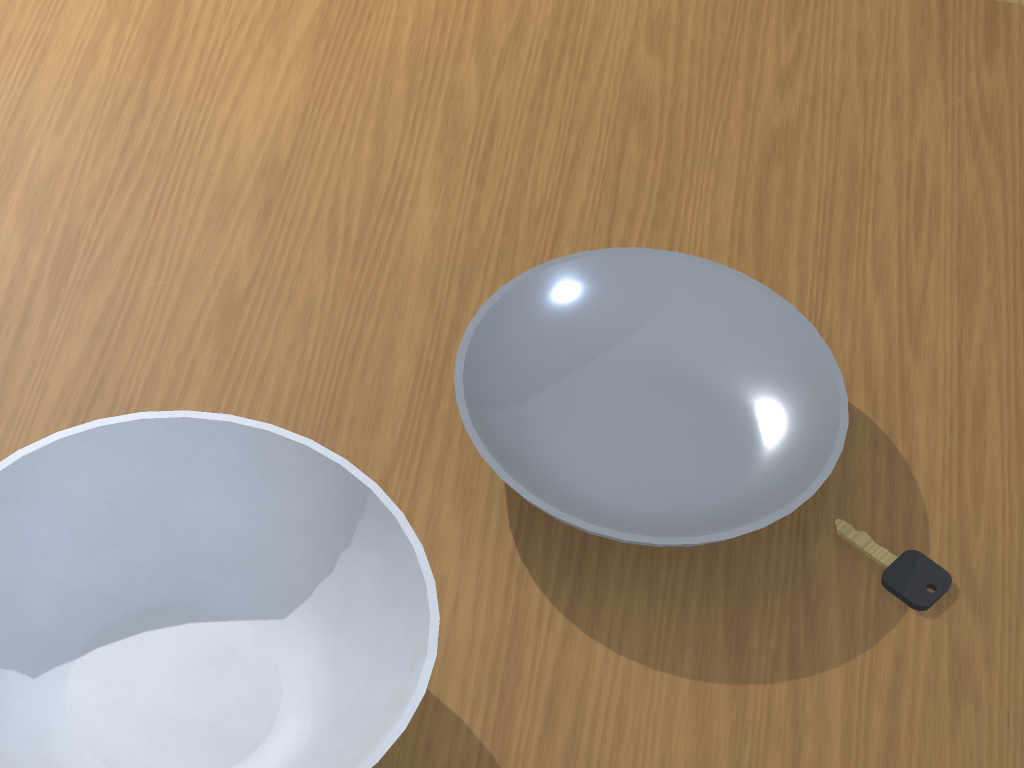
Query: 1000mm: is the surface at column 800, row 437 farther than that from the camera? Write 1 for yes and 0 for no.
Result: 0
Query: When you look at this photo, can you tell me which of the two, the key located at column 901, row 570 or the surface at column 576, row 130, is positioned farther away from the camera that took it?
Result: the surface at column 576, row 130
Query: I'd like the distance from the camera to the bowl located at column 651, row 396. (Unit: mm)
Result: 886mm
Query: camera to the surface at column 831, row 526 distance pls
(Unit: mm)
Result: 858mm
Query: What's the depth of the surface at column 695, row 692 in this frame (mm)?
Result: 805mm
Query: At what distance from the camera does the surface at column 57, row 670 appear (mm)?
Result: 783mm
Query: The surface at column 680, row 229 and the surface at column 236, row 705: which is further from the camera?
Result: the surface at column 680, row 229
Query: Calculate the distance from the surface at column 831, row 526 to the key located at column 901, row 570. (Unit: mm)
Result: 30mm
